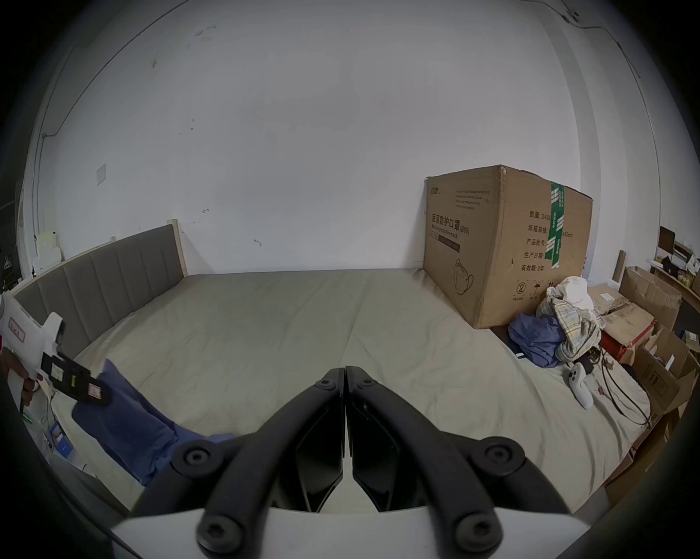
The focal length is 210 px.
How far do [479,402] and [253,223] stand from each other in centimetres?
123.3

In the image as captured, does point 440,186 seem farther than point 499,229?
Yes

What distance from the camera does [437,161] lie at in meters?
0.950

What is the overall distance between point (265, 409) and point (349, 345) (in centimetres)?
27.6

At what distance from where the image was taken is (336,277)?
3.390 ft

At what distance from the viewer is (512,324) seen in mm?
542

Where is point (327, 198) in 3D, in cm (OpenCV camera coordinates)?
(-11.4, -41.6, 103.7)

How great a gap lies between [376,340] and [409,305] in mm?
248

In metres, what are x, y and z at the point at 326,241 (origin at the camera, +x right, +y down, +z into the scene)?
(-0.123, -0.201, 1.123)

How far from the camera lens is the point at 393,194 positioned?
1.027 meters

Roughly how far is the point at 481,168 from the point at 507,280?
0.346 m

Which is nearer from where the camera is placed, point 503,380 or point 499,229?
point 503,380

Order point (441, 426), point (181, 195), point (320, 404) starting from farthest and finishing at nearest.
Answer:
point (181, 195) > point (441, 426) > point (320, 404)

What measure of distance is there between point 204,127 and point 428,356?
1.567 meters

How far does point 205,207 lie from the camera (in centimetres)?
103.4

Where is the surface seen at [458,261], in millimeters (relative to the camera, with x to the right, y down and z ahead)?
(403, -67, 724)

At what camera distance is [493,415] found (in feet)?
1.013

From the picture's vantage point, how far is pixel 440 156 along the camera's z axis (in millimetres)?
939

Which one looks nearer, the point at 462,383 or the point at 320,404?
the point at 320,404

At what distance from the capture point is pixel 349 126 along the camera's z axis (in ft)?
2.930

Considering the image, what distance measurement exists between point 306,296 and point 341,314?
198 millimetres

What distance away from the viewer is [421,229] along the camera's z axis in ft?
3.591

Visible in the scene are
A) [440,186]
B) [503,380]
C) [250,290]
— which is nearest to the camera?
[503,380]
